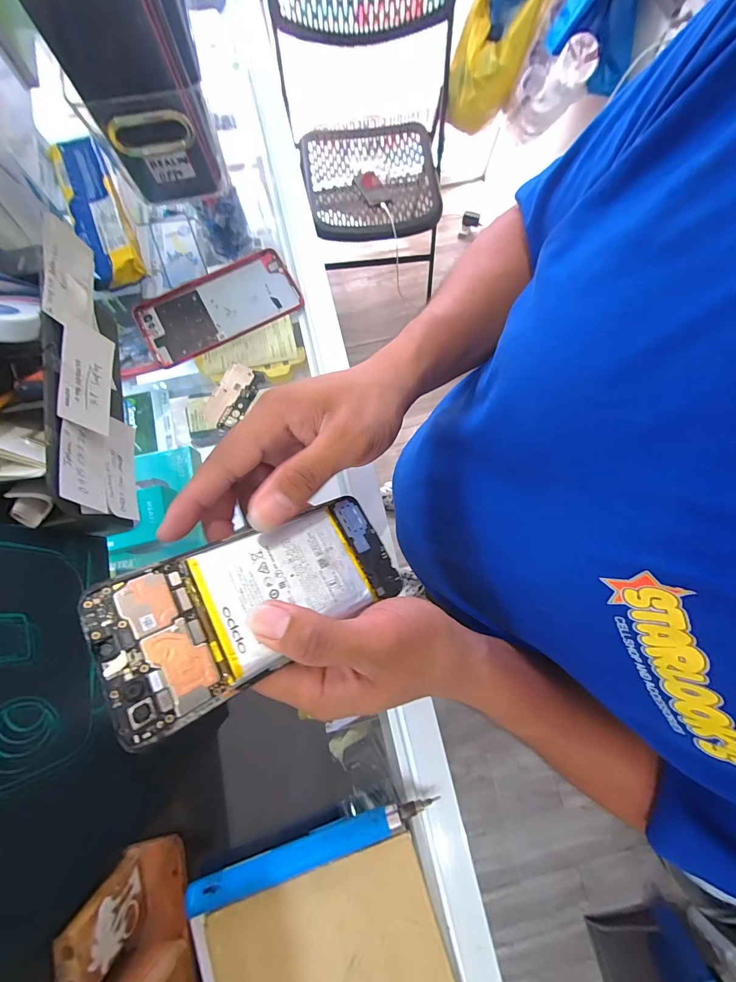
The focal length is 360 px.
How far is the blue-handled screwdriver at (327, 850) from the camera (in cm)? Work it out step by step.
Edges: (185, 903), (438, 798)
Real size across the view ≈ 20.2 cm
Apparent size = √((438 - 185)² + (903 - 798)²) = 274 px
Depth = focal length · real size / apparent size = 360 · 20.2 / 274 = 26.5 cm
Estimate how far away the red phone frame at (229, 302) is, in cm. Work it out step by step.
Edges: (145, 342), (291, 276)
Real size across the view ≈ 15.9 cm
Apparent size = √((291 - 145)² + (342 - 276)²) = 160 px
Depth = focal length · real size / apparent size = 360 · 15.9 / 160 = 35.8 cm
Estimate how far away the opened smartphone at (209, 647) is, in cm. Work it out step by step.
Edges: (100, 679), (380, 538)
Real size across the view ≈ 16.4 cm
Apparent size = √((380 - 100)² + (679 - 538)²) = 313 px
Depth = focal length · real size / apparent size = 360 · 16.4 / 313 = 18.9 cm
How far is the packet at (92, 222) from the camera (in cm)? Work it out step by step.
Edges: (70, 140), (128, 287)
Real size across the view ≈ 15.7 cm
Apparent size = √((128 - 70)² + (287 - 140)²) = 158 px
Depth = focal length · real size / apparent size = 360 · 15.7 / 158 = 35.8 cm
